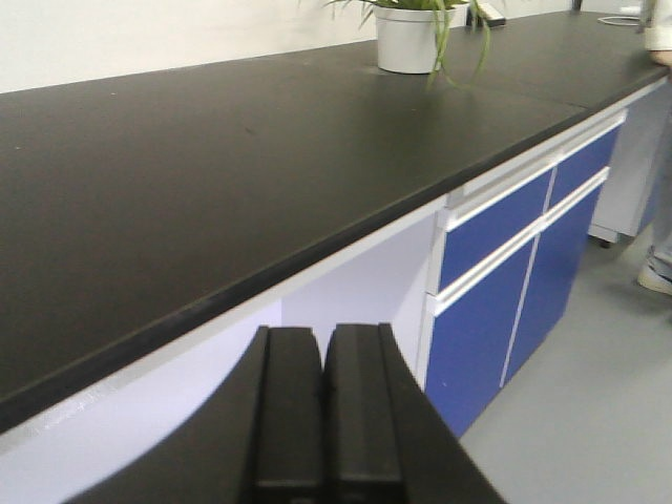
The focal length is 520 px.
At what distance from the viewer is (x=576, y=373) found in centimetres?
145.6

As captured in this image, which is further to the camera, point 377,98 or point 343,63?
point 343,63

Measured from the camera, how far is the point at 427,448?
0.259 ft

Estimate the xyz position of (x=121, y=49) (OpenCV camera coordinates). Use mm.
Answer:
(-387, -348, 1014)

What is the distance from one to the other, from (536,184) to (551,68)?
429mm

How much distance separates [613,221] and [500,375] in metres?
1.14

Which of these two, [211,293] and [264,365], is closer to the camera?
[264,365]

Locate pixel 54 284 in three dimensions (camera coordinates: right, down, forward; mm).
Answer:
(-212, 43, 416)

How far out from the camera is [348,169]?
0.65 metres

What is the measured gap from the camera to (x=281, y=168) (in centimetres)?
64.2

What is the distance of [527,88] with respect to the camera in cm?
104.7

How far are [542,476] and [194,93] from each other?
108.8cm

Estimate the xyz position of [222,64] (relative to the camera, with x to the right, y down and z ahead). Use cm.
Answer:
(-22.5, -37.2, 117.6)

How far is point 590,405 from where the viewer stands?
4.431 feet

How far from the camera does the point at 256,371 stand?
10.2cm

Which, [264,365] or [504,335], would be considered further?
[504,335]

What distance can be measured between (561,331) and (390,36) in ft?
3.48

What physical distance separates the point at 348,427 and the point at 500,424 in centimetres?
135.5

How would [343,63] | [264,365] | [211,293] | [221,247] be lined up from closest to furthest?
[264,365] → [211,293] → [221,247] → [343,63]

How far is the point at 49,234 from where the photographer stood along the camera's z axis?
0.49m

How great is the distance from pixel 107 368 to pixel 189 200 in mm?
236

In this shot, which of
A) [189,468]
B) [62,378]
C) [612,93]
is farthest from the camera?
[612,93]

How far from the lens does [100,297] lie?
402 millimetres
